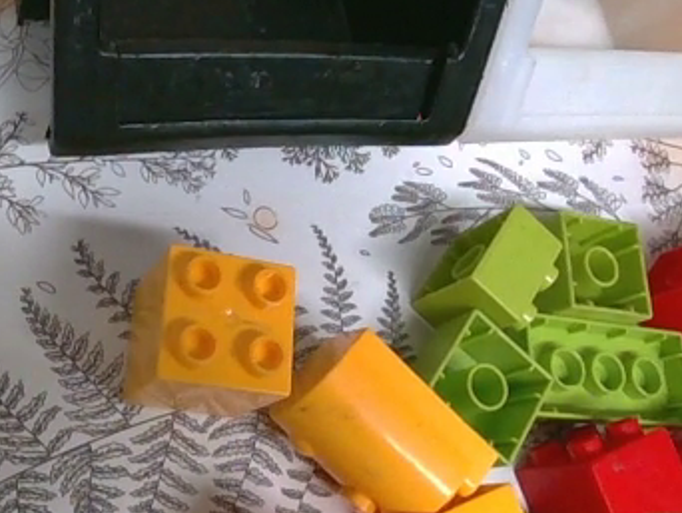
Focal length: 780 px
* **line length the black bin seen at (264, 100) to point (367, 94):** 3.0 cm
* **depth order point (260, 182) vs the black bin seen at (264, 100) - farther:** point (260, 182)
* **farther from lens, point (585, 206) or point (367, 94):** point (585, 206)
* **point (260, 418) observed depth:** 21.2 cm
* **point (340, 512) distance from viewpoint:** 21.4 cm
